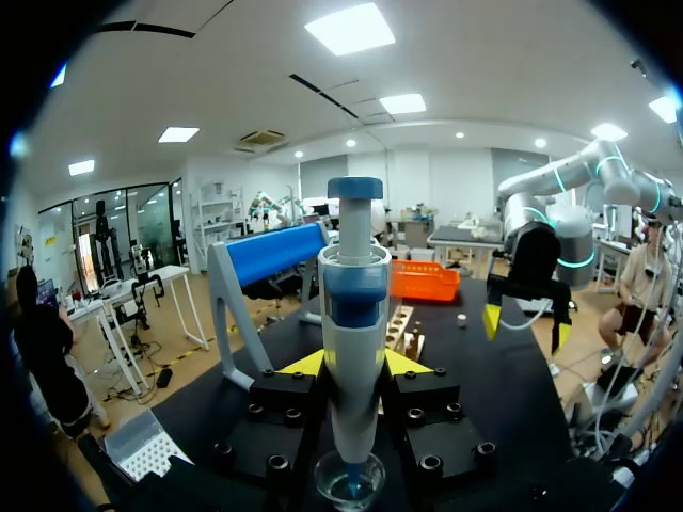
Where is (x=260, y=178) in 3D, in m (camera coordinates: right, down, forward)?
(-2.387, -2.302, 5.293)

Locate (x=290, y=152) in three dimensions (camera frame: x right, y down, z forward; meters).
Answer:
(-1.465, -2.741, 4.800)

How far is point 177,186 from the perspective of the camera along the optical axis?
4.024 meters

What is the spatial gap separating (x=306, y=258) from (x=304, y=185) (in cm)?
663.3

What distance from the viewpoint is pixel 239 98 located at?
2.023 meters

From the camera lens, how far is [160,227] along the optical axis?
4.169m

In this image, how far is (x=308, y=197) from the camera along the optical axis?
650.1 cm

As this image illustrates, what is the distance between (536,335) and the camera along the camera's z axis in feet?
4.800

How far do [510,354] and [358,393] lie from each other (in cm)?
47.1

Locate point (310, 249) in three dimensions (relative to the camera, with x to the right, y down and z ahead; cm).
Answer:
(-8.7, -3.6, 46.6)

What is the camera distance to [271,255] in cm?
36.6

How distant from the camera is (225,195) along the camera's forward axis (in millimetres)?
4417

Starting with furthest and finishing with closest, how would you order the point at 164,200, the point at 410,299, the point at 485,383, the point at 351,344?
the point at 164,200, the point at 410,299, the point at 485,383, the point at 351,344

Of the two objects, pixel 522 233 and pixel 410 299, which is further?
pixel 410 299

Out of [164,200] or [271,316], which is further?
[164,200]

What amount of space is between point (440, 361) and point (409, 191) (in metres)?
5.254

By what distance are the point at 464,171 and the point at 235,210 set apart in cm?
546.7

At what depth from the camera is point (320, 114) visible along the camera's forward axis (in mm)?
3031

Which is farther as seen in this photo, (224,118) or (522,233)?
(224,118)

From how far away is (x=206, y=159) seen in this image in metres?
3.796

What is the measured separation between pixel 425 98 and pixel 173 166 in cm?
544.4

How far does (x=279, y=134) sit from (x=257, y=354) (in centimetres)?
449.7

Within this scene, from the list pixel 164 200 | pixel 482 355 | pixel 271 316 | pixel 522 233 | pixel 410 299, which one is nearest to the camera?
pixel 522 233
